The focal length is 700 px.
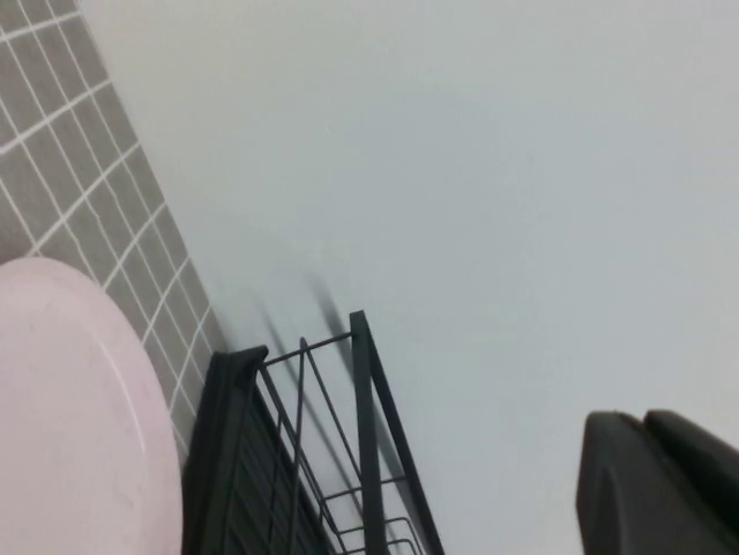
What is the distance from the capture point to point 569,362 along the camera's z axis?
1.998 feet

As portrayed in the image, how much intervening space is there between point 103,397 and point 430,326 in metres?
0.292

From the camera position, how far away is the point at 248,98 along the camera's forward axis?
0.516 metres

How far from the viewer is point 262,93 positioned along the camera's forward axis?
51.5 cm

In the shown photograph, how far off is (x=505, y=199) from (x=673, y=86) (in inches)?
5.59

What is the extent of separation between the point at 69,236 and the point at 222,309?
0.205 metres

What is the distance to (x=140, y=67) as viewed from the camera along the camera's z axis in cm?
50.8

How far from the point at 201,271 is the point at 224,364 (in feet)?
0.266

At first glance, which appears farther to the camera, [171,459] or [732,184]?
[732,184]

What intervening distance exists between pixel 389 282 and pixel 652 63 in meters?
0.254

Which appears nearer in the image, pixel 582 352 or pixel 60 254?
pixel 60 254

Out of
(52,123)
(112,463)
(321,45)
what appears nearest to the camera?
(112,463)

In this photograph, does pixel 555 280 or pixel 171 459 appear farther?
pixel 555 280

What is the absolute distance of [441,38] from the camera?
1.628ft

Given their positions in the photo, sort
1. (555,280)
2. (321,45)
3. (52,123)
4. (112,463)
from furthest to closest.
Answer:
1. (555,280)
2. (321,45)
3. (52,123)
4. (112,463)

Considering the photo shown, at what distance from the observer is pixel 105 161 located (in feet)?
1.547

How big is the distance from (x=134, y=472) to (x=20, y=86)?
0.223 metres

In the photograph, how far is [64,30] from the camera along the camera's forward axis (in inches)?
18.22

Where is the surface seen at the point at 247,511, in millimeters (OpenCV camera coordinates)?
(-88, 168, 525)

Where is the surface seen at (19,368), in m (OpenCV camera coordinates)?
(-0.156, 0.037, 0.318)

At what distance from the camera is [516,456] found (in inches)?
25.68

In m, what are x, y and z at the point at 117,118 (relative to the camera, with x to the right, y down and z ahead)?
(-0.178, -0.121, 0.506)

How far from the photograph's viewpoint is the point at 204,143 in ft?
1.744
